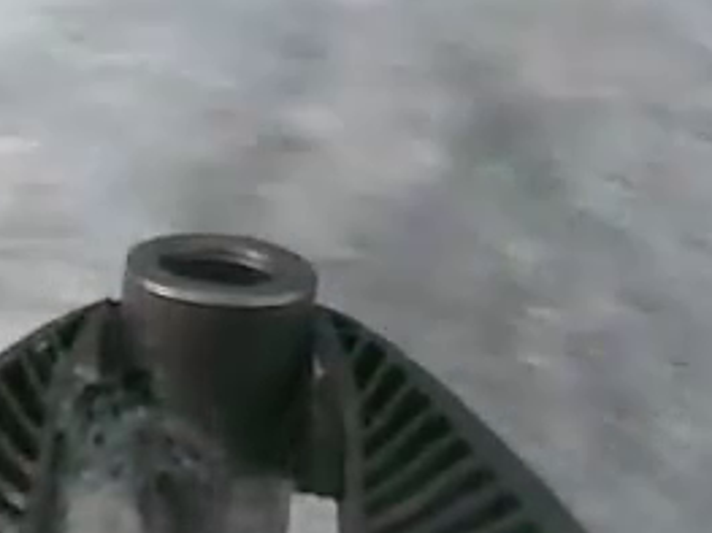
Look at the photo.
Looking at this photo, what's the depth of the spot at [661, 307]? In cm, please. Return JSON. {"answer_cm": 15.3}
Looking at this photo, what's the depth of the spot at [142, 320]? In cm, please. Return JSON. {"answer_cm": 11.7}
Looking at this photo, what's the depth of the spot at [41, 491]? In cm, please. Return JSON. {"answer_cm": 10.3}
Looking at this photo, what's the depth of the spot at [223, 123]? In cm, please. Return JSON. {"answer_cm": 14.8}
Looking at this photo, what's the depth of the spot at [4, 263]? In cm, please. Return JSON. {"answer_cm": 14.8}
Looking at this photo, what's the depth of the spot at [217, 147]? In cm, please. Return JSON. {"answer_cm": 14.8}
